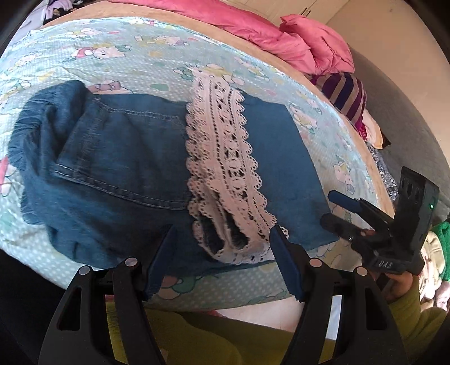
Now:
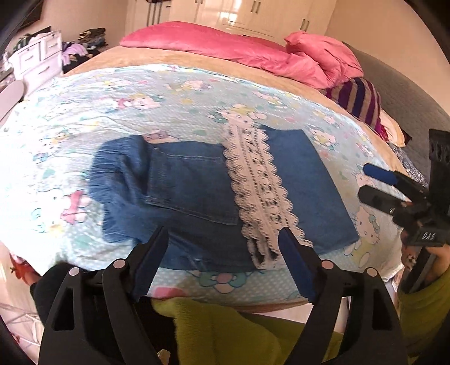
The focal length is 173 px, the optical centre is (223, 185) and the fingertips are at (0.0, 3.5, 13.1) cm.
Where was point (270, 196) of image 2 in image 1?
[236, 165]
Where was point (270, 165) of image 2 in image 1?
[242, 130]
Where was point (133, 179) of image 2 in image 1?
[50, 138]
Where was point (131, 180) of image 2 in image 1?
[46, 140]
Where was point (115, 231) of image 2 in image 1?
[31, 210]
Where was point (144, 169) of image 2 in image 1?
[69, 125]
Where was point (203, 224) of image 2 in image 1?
[132, 208]
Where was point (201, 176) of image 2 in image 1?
[147, 137]
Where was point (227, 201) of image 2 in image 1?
[176, 172]
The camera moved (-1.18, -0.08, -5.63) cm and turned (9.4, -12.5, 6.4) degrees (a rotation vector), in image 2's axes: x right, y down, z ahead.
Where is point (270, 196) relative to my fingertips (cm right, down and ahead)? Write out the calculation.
Same point in image 1: (236, 165)
Lens distortion: small
With the camera's turn undone = (236, 165) rotated by (-9.4, 12.5, -6.4) degrees = (274, 190)
Shift in y = 190 − 196 = -6 px, too small to triangulate
Depth by eye ≈ 20.2 cm
Right of the camera ≈ 5.7 cm
Down from the camera ≈ 1.3 cm
Offset = (right, down, depth) − fingertips = (5.7, 1.3, 20.2) − (0.0, 3.5, 13.1) = (5.7, -2.2, 7.1) cm
Between the fingers? no
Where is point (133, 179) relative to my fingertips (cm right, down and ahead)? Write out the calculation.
Same point in image 1: (50, 138)
Lens distortion: too large to triangulate
Depth by eye ≈ 14.5 cm
Right of the camera ≈ -8.3 cm
Down from the camera ≈ -0.6 cm
Offset = (right, down, depth) − fingertips = (-8.3, -0.6, 14.5) − (0.0, 3.5, 13.1) = (-8.3, -4.1, 1.4) cm
Between the fingers? no
